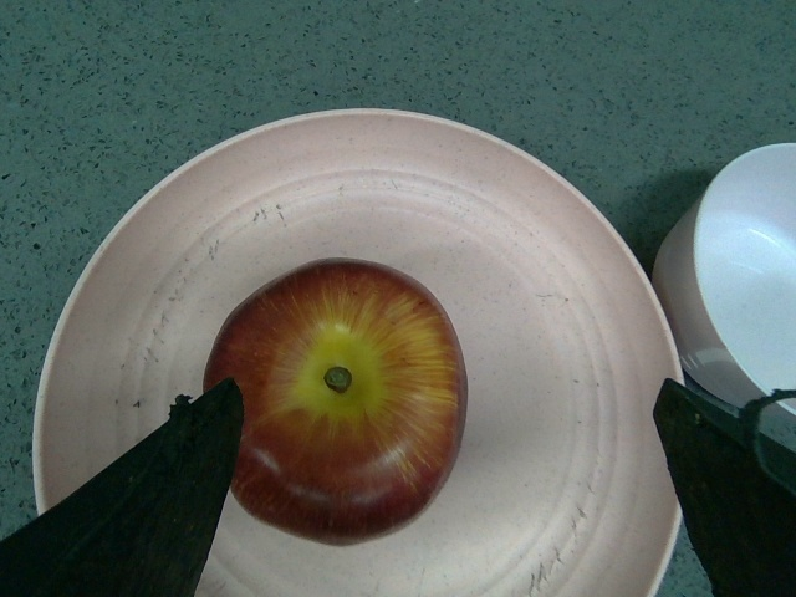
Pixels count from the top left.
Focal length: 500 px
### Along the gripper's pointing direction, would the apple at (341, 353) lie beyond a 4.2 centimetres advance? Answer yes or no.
no

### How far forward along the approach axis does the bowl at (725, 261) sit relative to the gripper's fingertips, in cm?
About 13.8 centimetres, forward only.

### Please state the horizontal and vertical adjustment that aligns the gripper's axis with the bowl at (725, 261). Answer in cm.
Move 14.9 centimetres to the right and 3.4 centimetres down.

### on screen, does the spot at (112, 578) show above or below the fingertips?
The spot at (112, 578) appears below the fingertips in the image.

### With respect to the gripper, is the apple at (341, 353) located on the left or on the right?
Left for the apple at (341, 353).

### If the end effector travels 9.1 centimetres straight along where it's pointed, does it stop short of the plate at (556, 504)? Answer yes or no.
no

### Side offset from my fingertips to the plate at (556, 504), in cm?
Should be 5.2 centimetres to the right.

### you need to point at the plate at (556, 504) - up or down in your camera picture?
Camera frame says down.

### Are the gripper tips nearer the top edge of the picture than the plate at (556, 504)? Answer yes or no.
Yes.

